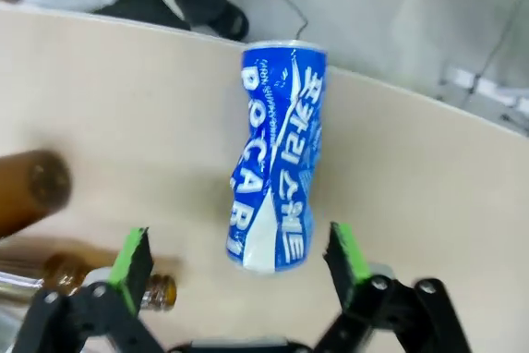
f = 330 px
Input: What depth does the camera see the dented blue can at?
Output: Roughly 182 millimeters.
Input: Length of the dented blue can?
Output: Roughly 129 millimeters.
